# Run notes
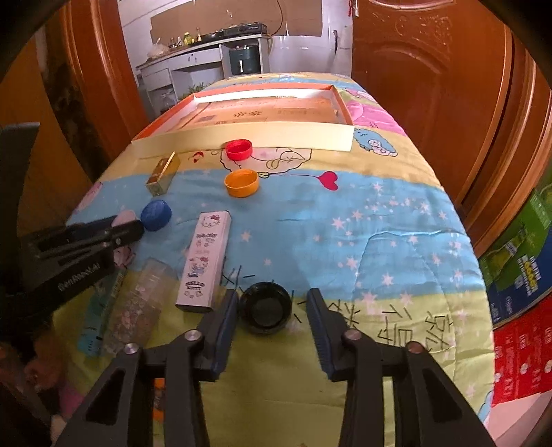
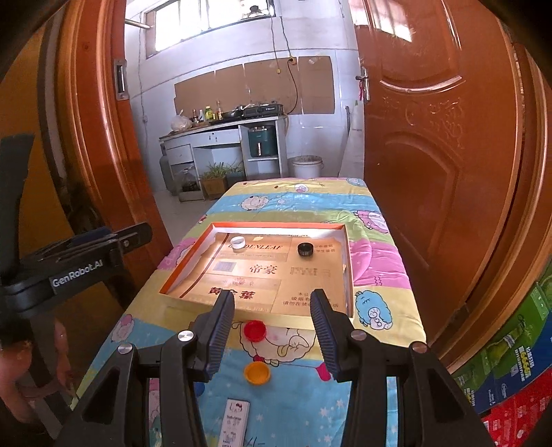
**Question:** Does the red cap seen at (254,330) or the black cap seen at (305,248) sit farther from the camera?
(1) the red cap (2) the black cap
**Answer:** (2) the black cap

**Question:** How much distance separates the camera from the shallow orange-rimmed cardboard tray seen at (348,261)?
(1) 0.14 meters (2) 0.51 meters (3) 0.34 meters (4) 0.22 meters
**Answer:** (3) 0.34 meters

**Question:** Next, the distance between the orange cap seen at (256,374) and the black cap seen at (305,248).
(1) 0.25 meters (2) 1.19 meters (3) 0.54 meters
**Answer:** (1) 0.25 meters

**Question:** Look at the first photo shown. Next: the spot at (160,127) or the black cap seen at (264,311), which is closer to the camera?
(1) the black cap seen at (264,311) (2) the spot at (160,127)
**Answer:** (1) the black cap seen at (264,311)

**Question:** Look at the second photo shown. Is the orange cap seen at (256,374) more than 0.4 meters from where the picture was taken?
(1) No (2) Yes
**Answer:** (1) No

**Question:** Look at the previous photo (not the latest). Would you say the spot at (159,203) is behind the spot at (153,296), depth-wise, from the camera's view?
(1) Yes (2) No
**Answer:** (1) Yes

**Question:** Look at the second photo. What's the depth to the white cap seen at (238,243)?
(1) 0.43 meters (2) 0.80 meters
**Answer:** (1) 0.43 meters

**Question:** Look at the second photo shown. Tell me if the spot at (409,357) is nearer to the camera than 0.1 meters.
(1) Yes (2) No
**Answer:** (1) Yes

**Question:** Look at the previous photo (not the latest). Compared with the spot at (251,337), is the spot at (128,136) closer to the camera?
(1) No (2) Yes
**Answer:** (1) No

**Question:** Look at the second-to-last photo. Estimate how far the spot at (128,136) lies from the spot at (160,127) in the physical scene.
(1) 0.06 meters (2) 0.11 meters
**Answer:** (2) 0.11 meters

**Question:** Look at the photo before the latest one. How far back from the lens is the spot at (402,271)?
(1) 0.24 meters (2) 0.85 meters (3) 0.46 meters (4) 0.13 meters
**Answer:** (4) 0.13 meters

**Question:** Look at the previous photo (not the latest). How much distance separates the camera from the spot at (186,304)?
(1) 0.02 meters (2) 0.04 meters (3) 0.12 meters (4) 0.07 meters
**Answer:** (3) 0.12 meters

